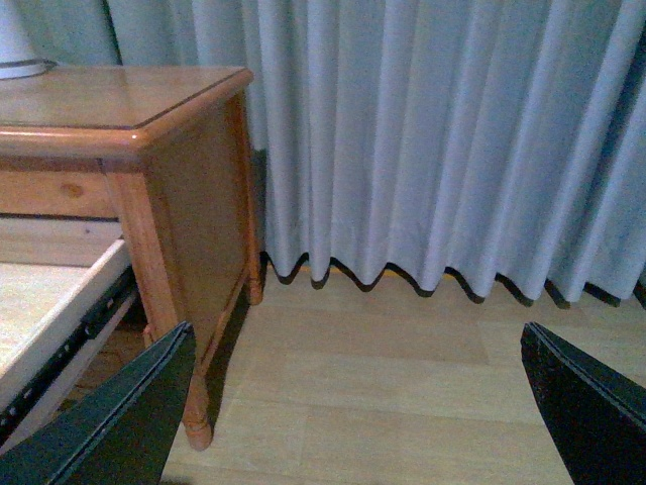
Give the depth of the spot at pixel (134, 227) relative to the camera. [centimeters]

41.3

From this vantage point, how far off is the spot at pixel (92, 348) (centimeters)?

39.1

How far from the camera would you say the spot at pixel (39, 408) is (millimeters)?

321

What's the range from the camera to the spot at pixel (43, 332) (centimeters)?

32.5

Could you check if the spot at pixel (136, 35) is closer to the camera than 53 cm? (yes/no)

no

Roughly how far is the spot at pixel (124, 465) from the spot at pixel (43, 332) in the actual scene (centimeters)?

31.9

